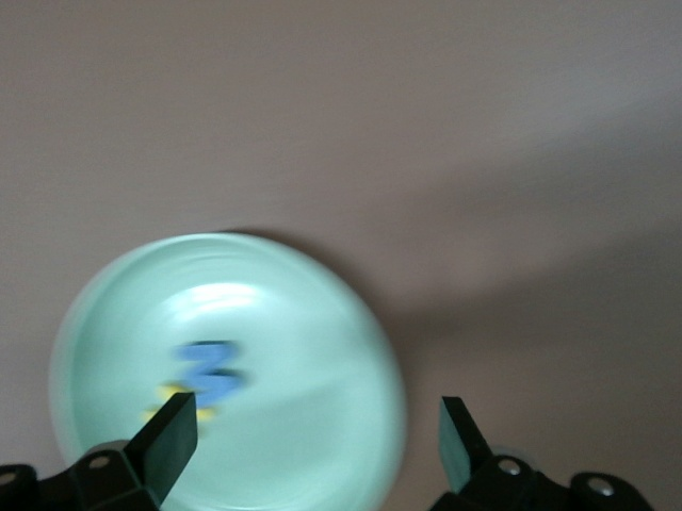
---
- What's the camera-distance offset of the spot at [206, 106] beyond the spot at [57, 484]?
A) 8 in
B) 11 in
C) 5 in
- C
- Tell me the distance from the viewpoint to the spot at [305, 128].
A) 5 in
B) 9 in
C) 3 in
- B
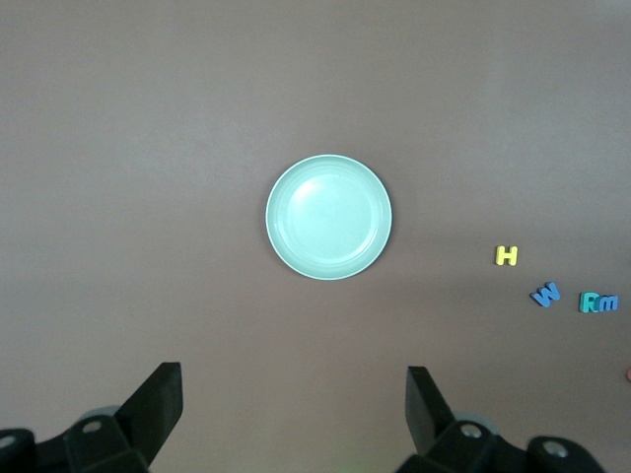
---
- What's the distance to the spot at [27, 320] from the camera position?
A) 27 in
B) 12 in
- A
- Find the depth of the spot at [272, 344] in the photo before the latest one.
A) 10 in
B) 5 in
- A
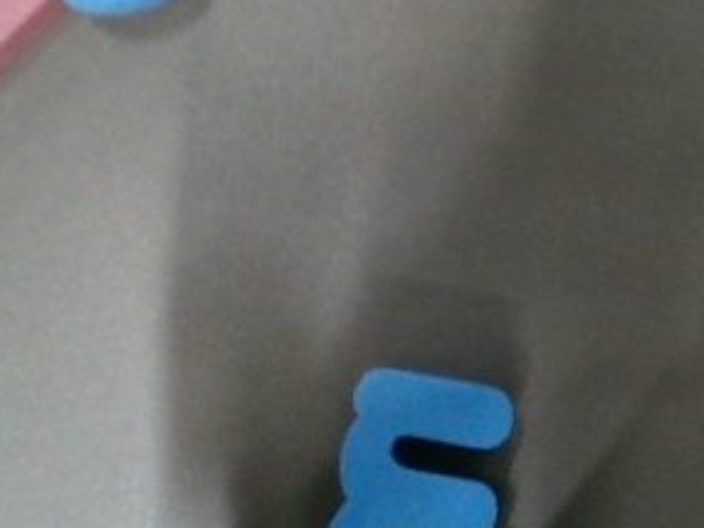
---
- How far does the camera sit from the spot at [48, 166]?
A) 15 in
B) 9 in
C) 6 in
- C
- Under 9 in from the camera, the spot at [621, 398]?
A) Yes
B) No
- A
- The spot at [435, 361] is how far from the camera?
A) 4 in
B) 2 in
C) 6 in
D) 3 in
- C
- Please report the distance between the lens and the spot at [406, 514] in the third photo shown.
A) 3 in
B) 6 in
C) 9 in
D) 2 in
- B
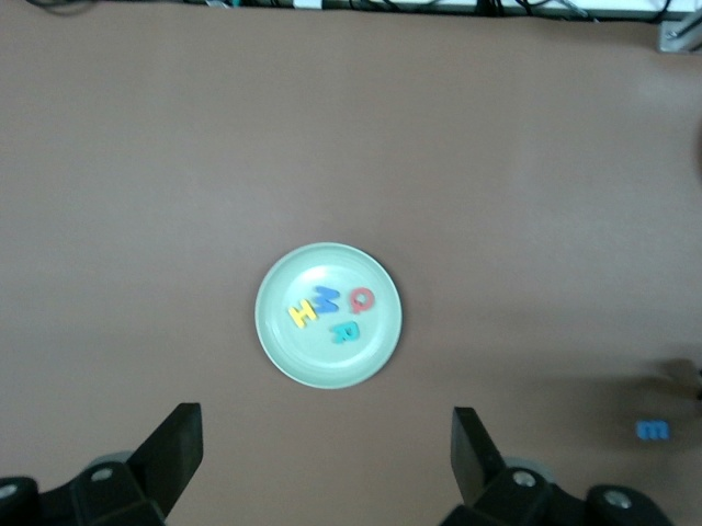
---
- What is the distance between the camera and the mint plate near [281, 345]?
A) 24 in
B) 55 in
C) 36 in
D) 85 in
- A
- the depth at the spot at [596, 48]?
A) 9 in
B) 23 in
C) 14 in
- B
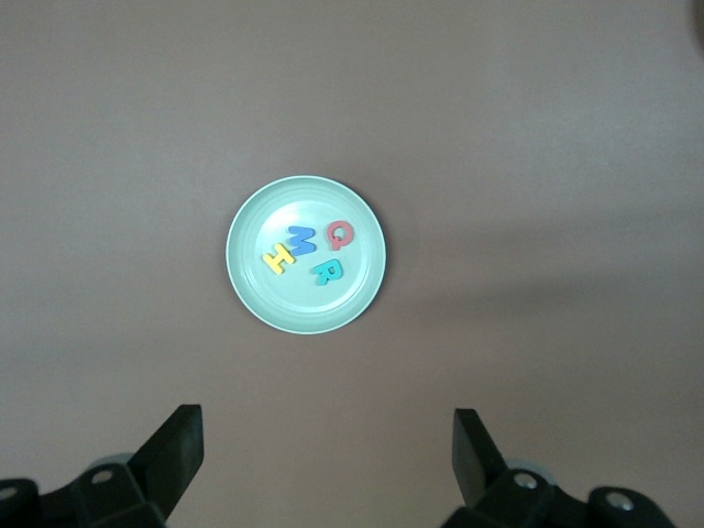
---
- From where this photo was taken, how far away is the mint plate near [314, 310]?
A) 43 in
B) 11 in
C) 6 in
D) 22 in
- D
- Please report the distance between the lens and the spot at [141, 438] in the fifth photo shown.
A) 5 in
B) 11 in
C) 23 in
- C
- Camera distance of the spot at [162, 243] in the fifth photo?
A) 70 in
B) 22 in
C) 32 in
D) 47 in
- B
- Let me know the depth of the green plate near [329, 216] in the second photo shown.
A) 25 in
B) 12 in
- A
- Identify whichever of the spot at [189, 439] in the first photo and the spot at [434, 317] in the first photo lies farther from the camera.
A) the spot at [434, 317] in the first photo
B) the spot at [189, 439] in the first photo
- A
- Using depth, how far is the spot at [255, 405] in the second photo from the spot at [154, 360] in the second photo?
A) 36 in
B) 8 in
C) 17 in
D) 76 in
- B
